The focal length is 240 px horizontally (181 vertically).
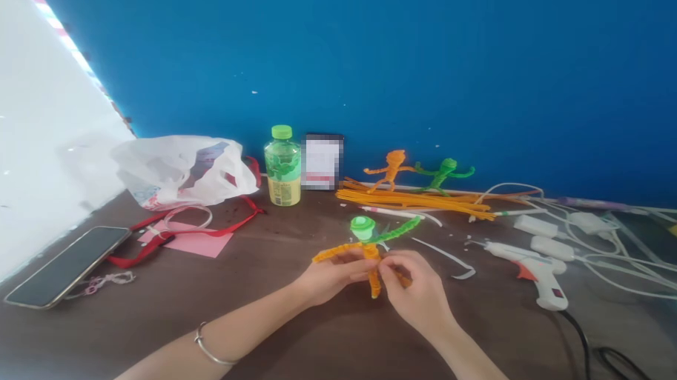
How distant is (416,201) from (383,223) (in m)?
0.109

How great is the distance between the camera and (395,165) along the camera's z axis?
1.596 feet

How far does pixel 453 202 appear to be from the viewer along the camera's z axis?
21.15 inches

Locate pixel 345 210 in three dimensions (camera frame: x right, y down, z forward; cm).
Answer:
(1.2, 5.6, 49.0)

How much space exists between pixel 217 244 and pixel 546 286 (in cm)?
50.5

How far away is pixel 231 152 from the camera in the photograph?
338mm

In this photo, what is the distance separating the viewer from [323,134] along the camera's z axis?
0.461 meters

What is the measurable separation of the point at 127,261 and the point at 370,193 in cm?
46.1

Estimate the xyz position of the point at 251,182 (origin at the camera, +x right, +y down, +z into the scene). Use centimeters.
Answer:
(-13.5, -1.6, 34.9)

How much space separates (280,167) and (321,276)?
22.2 cm

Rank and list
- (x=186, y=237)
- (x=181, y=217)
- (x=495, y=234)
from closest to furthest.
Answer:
(x=186, y=237), (x=181, y=217), (x=495, y=234)

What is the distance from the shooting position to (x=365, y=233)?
0.308 meters

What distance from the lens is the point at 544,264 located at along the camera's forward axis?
16.02 inches

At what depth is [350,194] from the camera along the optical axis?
0.508 metres

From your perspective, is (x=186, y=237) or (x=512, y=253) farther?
(x=512, y=253)

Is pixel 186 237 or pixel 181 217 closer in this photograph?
pixel 186 237

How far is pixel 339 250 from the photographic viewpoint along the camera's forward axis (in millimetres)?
318

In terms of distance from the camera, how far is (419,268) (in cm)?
28.9

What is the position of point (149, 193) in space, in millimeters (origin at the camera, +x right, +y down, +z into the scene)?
(-371, 8, 418)

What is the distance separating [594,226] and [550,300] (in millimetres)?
280

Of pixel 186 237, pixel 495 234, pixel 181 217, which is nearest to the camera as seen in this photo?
pixel 186 237

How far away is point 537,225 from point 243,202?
0.567m

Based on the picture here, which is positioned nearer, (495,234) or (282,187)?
(282,187)
